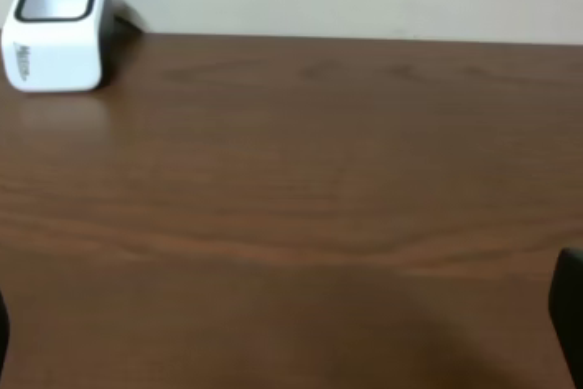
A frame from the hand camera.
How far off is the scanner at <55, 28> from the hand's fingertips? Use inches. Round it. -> About 17 in straight-line.
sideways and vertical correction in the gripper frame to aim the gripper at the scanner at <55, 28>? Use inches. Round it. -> You'd move 7 in left and 2 in down.
